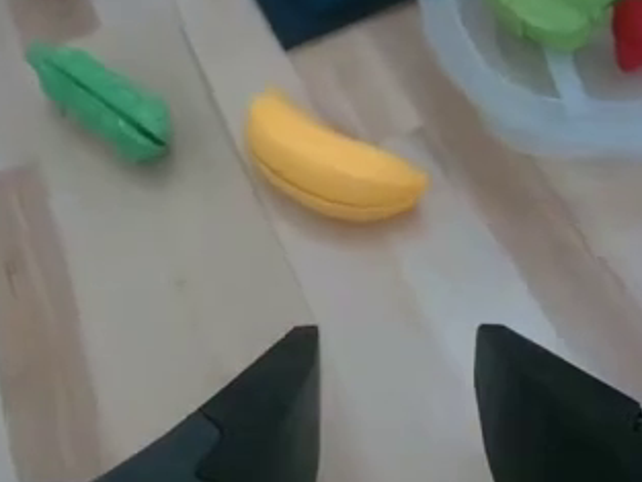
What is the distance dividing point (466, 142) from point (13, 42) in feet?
0.875

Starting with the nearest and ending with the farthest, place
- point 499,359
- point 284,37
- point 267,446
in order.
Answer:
point 267,446, point 499,359, point 284,37

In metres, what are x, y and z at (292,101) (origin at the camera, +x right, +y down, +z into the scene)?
(-0.015, -0.072, 0.346)

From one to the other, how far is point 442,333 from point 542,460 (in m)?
0.203

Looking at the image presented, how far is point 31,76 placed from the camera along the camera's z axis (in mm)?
374

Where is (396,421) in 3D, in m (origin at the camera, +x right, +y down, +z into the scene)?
(0.030, 0.071, 0.264)

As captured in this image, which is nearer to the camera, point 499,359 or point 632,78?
point 499,359

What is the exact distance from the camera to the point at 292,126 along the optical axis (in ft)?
0.987

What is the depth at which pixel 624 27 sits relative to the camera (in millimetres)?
307

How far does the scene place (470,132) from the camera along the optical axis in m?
0.325

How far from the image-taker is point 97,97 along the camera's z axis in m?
0.325

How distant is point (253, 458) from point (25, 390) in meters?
0.257

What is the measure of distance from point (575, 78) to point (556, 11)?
0.123 feet

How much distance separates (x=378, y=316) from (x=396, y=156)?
0.272 ft

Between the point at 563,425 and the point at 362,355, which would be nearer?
the point at 563,425

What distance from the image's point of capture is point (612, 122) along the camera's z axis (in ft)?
0.855

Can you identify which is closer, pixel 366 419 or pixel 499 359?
pixel 499 359

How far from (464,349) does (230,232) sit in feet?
0.388

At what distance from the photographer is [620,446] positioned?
0.213ft

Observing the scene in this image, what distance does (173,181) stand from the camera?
0.330 meters

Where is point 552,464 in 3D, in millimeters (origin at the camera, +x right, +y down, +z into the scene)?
(26, 25, 75)

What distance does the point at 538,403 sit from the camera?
7.8cm

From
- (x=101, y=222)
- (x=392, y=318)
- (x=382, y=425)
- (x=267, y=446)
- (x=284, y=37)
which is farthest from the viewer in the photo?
(x=284, y=37)
